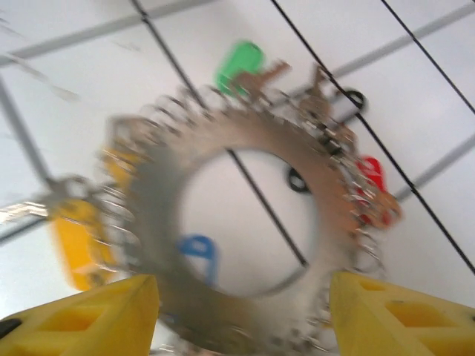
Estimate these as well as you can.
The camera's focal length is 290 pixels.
- how far sideways is the yellow key tag at x=78, y=228 from the tool tip
[inches]
- 3.4 in to the left
- Right or left: which way to slide the gripper toward the holed metal disc at x=221, y=322?
- left
- How far off is the green key at x=246, y=55 from the fingertips in each gripper direction (inches)?
- 0.2 in to the right, then 2.3 in up, then 6.1 in forward
- For the holed metal disc at x=221, y=322, give the up-or-down offset from the gripper's boresight in the wrist image. [inches]
- 2.5 in down
- How far ahead of your fingertips is the yellow key tag at x=78, y=228, counting only the way the gripper faces (inches)?
- 2.3 in
